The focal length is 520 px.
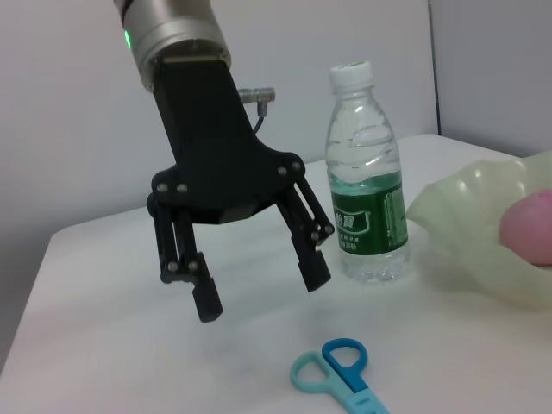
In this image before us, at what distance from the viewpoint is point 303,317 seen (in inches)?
16.13

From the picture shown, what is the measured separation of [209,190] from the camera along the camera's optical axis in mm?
274

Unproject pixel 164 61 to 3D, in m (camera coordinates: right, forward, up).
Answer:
(-0.067, 0.298, 0.083)

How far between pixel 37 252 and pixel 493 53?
2.250 feet

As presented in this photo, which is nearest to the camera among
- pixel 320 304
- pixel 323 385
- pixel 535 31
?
pixel 323 385

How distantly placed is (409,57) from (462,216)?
0.426 m

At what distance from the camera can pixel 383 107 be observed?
2.737ft

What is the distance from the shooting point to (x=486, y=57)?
2.306 ft

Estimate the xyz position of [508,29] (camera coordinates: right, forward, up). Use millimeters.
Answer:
(278, 647, 219)

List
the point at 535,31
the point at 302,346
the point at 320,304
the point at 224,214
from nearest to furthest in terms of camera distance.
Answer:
the point at 224,214 → the point at 302,346 → the point at 320,304 → the point at 535,31

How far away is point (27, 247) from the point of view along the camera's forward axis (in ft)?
2.477

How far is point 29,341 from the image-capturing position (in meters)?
0.453

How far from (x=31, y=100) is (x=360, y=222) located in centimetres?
50.8

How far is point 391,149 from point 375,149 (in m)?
0.014

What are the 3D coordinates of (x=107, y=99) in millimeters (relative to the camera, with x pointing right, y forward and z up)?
(-241, 726, 150)

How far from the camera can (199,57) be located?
30.5 cm

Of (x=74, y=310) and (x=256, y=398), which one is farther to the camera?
(x=74, y=310)

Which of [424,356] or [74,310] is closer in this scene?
[424,356]

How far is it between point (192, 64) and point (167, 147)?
483mm

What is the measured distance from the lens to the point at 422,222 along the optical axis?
1.370 ft

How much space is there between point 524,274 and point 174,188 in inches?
8.91

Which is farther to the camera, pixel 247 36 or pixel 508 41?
pixel 247 36

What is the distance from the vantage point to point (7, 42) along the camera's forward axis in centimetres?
67.0
